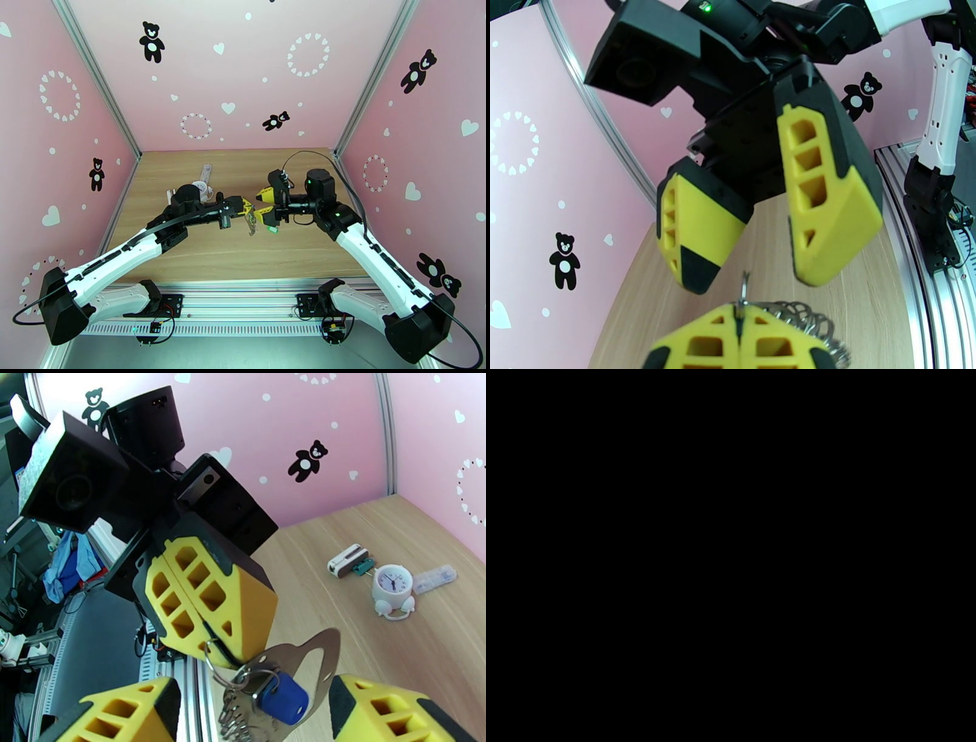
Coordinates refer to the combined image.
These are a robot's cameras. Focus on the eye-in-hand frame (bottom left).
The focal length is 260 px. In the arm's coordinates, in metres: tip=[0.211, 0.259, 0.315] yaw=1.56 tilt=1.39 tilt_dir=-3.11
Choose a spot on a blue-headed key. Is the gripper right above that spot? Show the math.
Blue-headed key: pixel (282, 700)
Where the gripper would land: (262, 698)
Offset right in the image ≈ 0.007 m
Offset up in the image ≈ 0.002 m
Image right, in the arm's axes = (cos(yaw), sin(yaw)) = (cos(1.56), sin(1.56)) = (0.011, 1.000)
Image up, in the arm's axes = (-sin(yaw), cos(yaw)) = (-1.000, 0.011)
Move = offset right × image right + offset up × image up = 0.007 × (0.011, 1.000) + 0.002 × (-1.000, 0.011) = (-0.002, 0.007) m
Goal = tip + move = (0.211, 0.259) + (-0.002, 0.007) = (0.209, 0.266) m
Distance to move = √((-0.002)² + 0.007²) = 0.007 m
Lined up (within 0.02 m)? 0.007 < 0.02, so yes
